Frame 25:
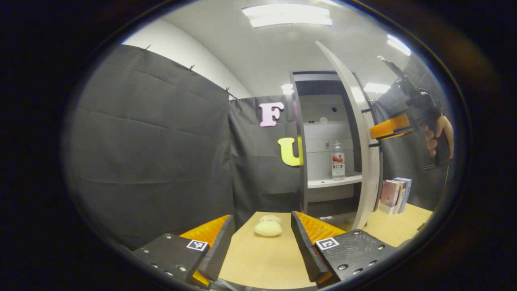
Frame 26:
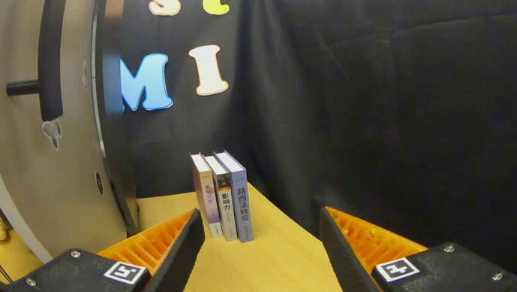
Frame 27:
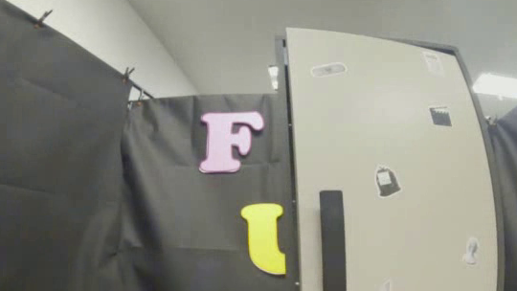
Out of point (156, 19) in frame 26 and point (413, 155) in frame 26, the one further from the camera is point (156, 19) in frame 26.
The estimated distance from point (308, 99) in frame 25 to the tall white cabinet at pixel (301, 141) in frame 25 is 504 millimeters.
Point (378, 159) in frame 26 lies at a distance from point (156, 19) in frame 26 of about 400 millimeters.
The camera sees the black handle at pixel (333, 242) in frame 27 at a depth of 328 millimeters.
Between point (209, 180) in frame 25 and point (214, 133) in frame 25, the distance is 522 millimeters.
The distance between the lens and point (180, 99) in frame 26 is 348 millimeters.
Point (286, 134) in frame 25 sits 1420 millimeters from the camera.
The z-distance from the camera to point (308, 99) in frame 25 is 854 millimeters.
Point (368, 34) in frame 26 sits 225 millimeters from the camera.
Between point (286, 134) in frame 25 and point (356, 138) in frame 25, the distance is 829 millimeters.
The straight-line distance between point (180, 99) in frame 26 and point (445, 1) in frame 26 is 377 millimeters.
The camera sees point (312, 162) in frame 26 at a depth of 351 millimeters.
